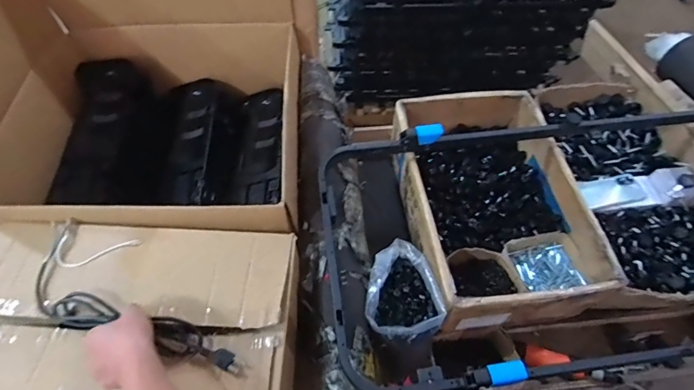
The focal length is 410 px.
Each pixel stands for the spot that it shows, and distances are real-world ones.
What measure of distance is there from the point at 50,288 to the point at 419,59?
1635 mm

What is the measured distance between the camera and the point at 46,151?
35.48 inches

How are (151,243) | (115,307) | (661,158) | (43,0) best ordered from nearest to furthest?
(115,307)
(151,243)
(43,0)
(661,158)

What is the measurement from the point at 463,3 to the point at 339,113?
0.875 metres

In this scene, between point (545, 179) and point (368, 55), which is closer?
point (545, 179)

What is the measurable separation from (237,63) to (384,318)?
0.748 metres

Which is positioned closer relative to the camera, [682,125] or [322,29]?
[682,125]

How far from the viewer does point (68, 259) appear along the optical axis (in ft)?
2.274

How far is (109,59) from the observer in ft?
3.376

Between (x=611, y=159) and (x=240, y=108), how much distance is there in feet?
3.244

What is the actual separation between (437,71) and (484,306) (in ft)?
4.523

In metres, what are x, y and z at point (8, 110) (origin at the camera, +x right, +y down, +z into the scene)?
(-0.687, -0.171, 0.830)

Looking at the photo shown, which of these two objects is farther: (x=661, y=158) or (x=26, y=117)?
(x=661, y=158)

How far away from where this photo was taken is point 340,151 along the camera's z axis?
2.791ft

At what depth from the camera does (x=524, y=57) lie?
1.900 m

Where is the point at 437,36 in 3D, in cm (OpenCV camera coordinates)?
(38.0, -66.2, 171.5)

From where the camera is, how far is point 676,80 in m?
1.154

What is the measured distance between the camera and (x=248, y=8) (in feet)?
3.309

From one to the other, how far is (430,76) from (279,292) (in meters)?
1.531

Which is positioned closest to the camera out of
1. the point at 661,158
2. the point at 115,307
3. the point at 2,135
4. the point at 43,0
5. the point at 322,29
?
the point at 115,307

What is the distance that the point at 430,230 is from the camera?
0.817 m

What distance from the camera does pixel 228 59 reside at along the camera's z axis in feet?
3.519

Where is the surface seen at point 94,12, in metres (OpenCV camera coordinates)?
(-0.589, -0.426, 0.955)
